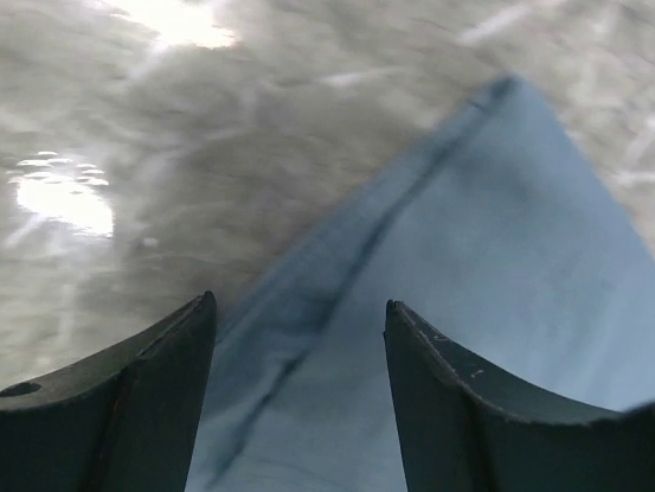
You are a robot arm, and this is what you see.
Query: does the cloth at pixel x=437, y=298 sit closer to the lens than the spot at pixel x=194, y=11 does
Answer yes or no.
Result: No.
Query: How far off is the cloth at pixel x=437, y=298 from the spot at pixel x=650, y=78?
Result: Roughly 10.9 centimeters.
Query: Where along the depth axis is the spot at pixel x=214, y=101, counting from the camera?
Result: Roughly 13.3 centimeters.
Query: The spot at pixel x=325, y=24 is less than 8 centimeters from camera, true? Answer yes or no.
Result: No.
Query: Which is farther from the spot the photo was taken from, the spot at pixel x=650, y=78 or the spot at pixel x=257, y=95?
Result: The spot at pixel x=650, y=78.
